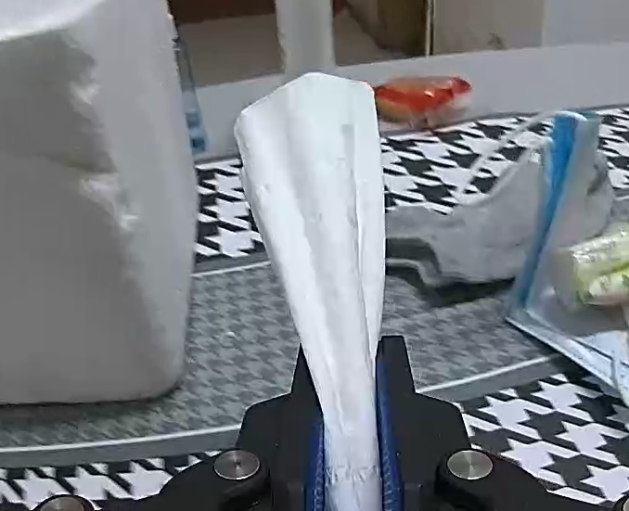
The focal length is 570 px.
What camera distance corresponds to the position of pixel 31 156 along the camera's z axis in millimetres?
166

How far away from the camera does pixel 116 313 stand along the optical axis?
0.21 metres

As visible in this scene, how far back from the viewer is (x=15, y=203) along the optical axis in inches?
6.88

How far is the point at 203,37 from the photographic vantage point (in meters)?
3.35

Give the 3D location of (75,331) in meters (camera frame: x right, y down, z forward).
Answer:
(-0.095, 0.031, 0.211)

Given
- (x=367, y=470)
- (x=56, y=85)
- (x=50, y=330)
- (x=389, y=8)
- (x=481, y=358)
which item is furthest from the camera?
(x=389, y=8)

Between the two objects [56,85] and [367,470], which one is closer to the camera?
[367,470]

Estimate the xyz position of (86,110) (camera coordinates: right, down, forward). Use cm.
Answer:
(-7.1, -4.3, 16.3)

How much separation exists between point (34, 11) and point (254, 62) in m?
2.75

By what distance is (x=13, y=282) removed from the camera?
0.19 metres

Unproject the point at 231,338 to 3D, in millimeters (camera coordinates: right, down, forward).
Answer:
(-40, 40, 270)

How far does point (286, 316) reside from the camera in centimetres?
27.9

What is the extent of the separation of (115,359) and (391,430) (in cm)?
16.3

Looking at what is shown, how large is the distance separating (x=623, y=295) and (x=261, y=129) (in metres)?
0.18

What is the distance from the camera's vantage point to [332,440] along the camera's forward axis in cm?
10.0

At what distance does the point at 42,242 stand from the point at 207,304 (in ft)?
0.38

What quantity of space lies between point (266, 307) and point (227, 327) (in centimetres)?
2.3

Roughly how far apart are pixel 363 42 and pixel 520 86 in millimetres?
2714

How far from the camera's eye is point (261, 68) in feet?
9.23

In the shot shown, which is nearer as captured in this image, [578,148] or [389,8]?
[578,148]

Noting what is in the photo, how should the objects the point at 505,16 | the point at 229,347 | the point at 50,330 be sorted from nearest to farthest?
the point at 50,330 < the point at 229,347 < the point at 505,16

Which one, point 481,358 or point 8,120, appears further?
point 481,358

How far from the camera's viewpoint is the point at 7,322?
205 millimetres
